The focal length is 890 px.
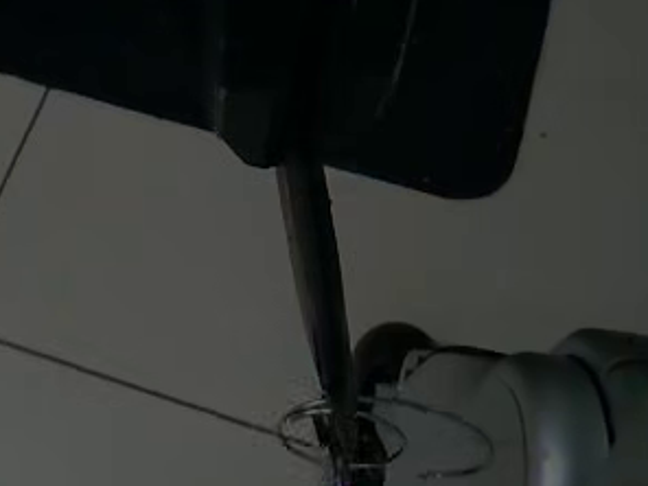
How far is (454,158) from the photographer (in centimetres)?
65.3

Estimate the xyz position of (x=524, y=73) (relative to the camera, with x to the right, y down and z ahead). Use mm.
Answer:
(146, -126, 675)

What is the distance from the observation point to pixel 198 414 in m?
0.598

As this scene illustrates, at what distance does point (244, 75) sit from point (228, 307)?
0.543 metres

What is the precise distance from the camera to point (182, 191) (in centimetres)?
63.2

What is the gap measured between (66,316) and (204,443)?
0.428 feet

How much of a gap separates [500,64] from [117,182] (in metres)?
0.296

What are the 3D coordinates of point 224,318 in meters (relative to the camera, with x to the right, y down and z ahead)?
(-0.070, 0.052, 0.614)

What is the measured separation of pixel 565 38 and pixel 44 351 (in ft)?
1.450

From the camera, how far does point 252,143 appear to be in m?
0.089

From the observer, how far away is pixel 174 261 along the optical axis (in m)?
0.621

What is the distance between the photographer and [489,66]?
26.57 inches

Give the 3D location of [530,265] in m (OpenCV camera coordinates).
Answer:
(0.141, 0.016, 0.636)

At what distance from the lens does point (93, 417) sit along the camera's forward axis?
0.593m

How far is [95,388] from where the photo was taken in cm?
59.7

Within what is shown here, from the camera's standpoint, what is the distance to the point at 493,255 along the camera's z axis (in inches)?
25.02
